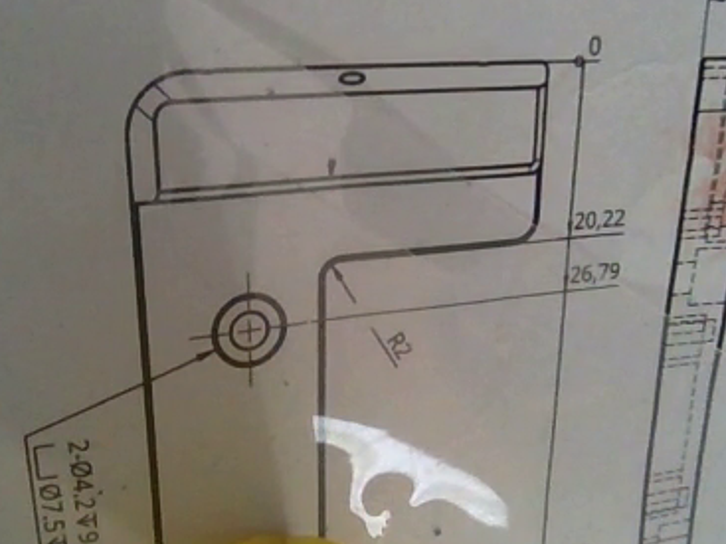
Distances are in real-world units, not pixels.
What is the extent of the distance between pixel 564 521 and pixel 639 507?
1.3 cm

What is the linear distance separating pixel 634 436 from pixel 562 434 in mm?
12

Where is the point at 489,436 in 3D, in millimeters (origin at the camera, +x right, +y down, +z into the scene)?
(16, 21, 102)

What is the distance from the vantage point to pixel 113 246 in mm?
78

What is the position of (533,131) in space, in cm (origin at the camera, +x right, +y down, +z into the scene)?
(1.9, -1.6, 9.2)

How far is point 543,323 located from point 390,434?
24 millimetres

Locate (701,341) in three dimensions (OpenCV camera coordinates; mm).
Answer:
(46, 10, 112)

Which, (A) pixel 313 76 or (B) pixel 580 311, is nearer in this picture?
(A) pixel 313 76

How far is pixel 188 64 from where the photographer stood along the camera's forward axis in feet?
0.248

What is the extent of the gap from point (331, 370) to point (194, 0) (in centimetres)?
4.3

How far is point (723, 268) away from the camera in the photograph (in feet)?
0.358

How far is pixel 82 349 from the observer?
80 millimetres

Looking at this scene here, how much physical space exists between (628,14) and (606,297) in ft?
0.112

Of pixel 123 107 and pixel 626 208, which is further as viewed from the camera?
pixel 626 208

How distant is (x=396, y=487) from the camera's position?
0.099 metres

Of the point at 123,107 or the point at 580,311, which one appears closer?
the point at 123,107

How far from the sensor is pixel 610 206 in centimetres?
9.9

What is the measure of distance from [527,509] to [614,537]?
0.017 m

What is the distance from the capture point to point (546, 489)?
10.9 cm

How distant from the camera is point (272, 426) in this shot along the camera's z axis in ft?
0.295

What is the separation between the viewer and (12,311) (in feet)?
0.253
